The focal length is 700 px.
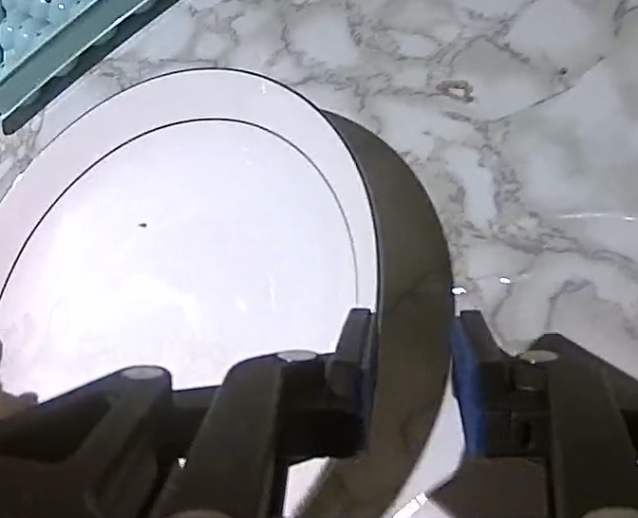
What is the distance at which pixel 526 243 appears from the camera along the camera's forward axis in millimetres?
215

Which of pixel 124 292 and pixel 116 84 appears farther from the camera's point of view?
pixel 116 84

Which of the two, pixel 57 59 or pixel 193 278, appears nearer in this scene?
pixel 193 278

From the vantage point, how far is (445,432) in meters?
0.20

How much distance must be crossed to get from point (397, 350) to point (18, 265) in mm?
153

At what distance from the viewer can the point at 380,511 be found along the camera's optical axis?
0.20 metres

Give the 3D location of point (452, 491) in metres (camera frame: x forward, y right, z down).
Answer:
(0.195, 0.037, 0.068)

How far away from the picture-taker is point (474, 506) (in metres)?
0.19

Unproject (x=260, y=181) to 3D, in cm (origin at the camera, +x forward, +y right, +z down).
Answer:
(22.2, -1.8, -2.4)

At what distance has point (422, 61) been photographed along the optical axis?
26.7 centimetres

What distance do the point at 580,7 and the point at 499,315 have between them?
4.86 inches

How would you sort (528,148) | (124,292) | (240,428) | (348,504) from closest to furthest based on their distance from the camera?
1. (240,428)
2. (348,504)
3. (528,148)
4. (124,292)

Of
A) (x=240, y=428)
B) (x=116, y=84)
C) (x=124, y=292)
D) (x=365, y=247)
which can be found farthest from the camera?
(x=116, y=84)

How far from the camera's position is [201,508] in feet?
0.21

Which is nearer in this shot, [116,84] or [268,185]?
[268,185]

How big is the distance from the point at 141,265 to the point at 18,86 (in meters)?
0.19

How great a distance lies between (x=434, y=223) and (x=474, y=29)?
3.34 inches

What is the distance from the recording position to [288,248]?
8.29 inches

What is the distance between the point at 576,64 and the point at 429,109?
0.187 ft

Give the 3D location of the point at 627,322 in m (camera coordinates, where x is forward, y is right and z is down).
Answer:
(0.190, 0.087, 0.020)

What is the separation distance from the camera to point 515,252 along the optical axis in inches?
8.50

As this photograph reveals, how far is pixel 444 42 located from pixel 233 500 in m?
0.23

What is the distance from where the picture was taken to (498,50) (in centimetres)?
25.1
